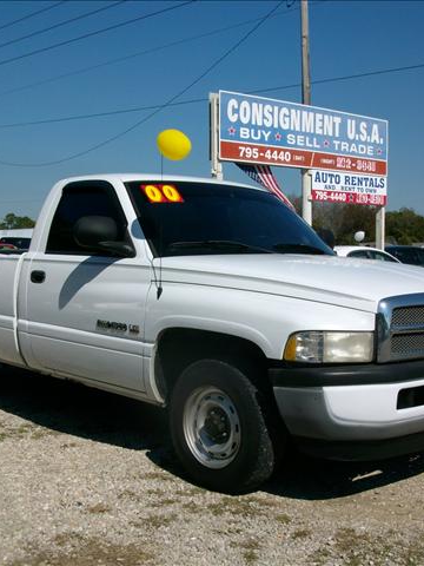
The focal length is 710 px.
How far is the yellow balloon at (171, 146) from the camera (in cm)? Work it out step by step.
Endpoints: (156, 144), (192, 144)
Real size ≈ 26.0 cm
Size in pixels = 192 - 156 = 36 px
Distance from the camera = focal length × real size / size in pixels = 710 × 26.0 / 36 = 512.8 cm
